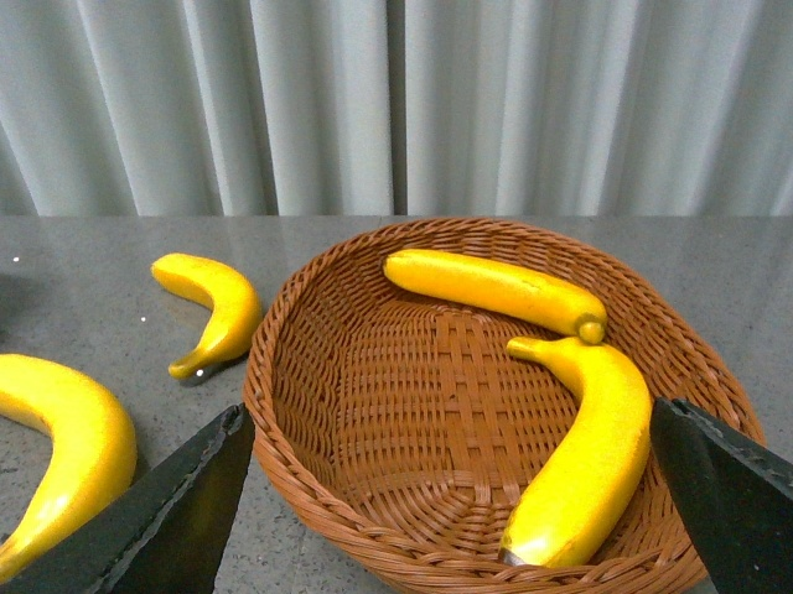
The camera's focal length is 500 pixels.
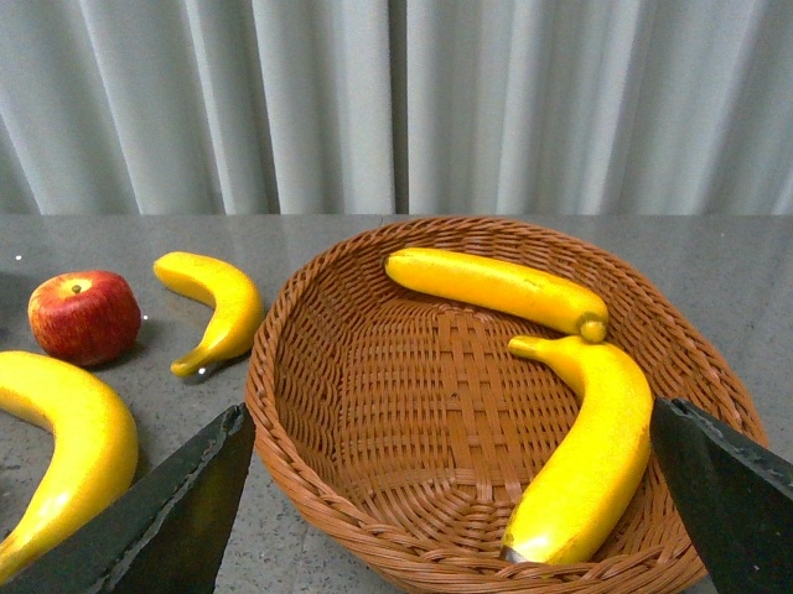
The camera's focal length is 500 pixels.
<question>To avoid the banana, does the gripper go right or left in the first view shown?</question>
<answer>Left</answer>
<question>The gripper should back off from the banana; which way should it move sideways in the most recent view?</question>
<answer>Right</answer>
